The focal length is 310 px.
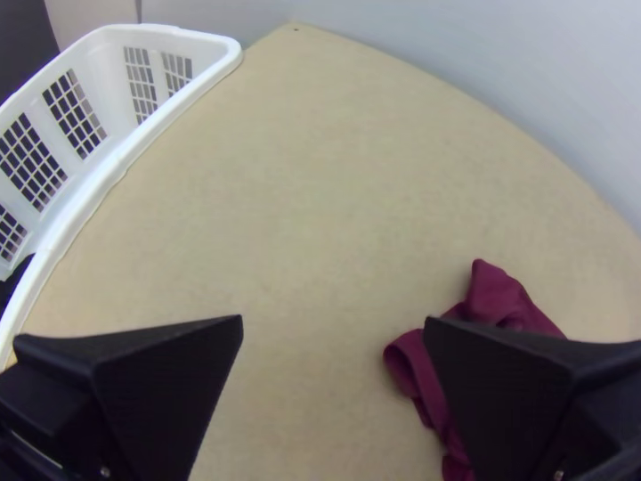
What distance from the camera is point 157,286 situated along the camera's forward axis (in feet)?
0.672

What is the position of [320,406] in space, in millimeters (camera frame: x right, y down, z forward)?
(-1, 113, 188)

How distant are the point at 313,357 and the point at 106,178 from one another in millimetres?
234

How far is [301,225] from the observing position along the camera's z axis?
244 millimetres

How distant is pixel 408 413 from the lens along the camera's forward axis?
0.192 m

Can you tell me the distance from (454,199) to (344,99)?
0.537ft

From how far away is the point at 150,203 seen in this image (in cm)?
23.2

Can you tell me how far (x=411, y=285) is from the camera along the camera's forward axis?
0.776 feet

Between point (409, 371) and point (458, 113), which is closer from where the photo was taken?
point (409, 371)

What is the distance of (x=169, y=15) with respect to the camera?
1.427ft

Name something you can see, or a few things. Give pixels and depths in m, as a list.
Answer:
- t-shirt (506, 298): 0.213 m

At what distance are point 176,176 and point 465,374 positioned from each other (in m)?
0.258

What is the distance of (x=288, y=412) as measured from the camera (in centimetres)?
18.3

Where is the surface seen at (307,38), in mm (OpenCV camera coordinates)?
(-21, -291, 375)

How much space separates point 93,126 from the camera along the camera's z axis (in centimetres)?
48.6

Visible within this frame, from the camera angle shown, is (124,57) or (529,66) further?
(124,57)

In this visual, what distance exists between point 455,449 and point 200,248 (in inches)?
9.64

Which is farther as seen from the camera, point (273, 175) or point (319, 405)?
point (273, 175)
